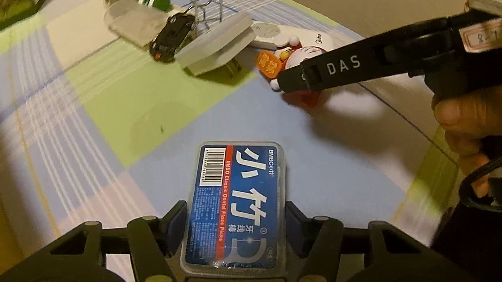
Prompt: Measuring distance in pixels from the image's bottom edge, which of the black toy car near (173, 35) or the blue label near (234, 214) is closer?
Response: The blue label

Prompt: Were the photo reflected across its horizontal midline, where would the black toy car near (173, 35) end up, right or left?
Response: Left

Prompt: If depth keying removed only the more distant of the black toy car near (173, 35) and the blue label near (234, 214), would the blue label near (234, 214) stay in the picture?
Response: Yes

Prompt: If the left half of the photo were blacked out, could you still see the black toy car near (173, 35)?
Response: No

